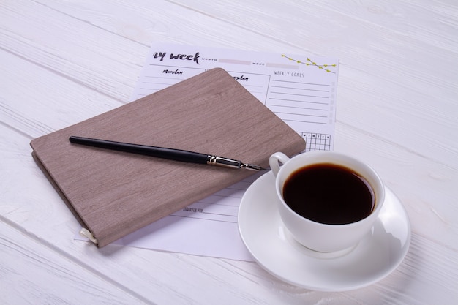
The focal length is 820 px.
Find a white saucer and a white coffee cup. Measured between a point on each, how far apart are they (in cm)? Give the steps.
White saucer: at (313, 262), depth ≈ 60.4 cm
White coffee cup: at (314, 228), depth ≈ 57.8 cm
Offset in the image plane ≈ 2.8 cm
Depth offset = 60.4 − 57.8 = 2.6 cm
Straight-line distance = √(offset in the image plane² + depth offset²) = √(2.8² + 2.6²) = 3.8 cm
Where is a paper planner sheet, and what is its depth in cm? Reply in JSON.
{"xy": [277, 92], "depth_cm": 78.3}
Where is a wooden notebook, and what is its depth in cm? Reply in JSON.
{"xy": [151, 178], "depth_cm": 66.3}
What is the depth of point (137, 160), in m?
0.679
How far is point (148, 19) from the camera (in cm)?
90.5
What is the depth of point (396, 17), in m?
0.897
